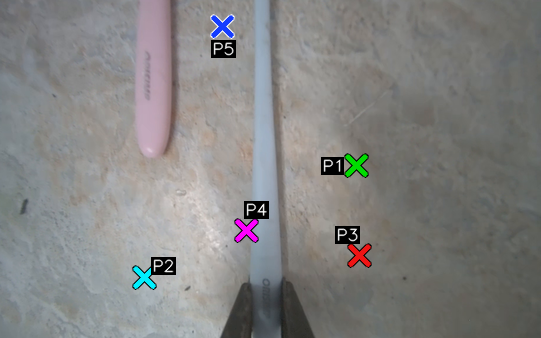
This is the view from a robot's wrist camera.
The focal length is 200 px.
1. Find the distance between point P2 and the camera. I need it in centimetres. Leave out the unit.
9.8
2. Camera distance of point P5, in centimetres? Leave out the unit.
9.5
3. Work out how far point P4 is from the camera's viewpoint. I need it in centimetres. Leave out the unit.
9.6
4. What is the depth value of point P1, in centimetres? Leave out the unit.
9.4
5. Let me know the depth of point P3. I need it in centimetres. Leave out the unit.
9.5
